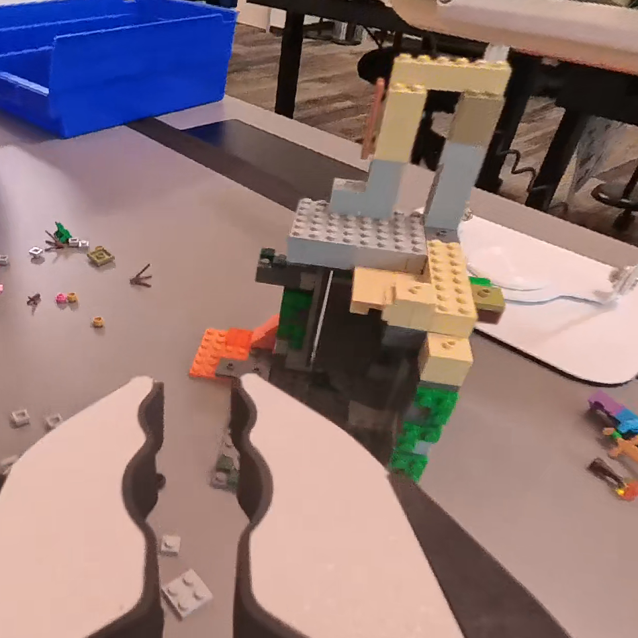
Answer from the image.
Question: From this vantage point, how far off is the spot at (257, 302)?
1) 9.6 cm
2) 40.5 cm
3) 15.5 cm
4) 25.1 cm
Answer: 2

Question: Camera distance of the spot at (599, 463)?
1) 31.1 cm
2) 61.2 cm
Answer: 1

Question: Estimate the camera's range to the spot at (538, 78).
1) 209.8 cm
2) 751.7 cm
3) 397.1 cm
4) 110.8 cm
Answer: 1

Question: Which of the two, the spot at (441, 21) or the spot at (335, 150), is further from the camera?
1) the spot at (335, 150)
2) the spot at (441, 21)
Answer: 1

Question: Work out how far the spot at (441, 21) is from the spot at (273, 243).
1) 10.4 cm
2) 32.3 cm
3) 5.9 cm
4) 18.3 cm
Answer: 4

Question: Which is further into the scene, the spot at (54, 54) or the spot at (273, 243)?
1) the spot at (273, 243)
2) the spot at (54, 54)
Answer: 2

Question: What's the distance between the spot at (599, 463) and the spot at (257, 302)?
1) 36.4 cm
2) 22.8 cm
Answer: 2

